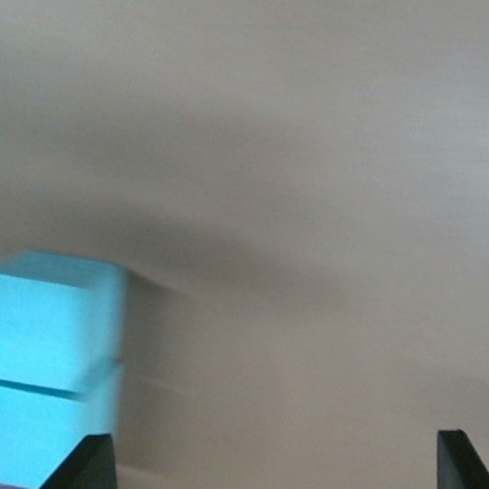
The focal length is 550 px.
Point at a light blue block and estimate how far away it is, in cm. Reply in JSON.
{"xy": [45, 311], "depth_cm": 29.2}
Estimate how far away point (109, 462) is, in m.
0.15
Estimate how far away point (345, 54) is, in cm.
32.4
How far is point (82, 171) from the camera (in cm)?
33.8
